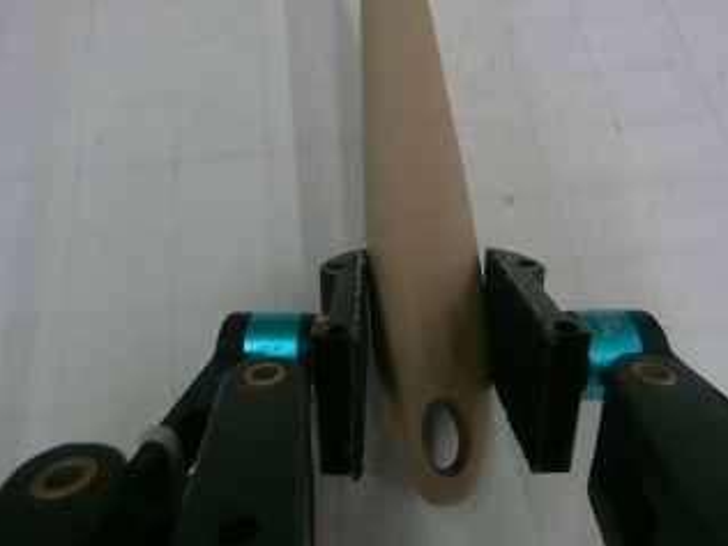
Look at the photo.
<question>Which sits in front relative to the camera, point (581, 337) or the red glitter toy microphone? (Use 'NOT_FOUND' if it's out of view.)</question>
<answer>NOT_FOUND</answer>
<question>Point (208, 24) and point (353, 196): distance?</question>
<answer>approximately 0.070 meters</answer>
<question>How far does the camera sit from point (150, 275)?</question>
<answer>approximately 0.117 meters</answer>
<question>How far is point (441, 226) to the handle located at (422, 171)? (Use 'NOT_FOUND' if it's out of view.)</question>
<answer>approximately 0.011 meters</answer>
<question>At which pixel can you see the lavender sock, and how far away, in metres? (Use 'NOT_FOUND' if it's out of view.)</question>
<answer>NOT_FOUND</answer>
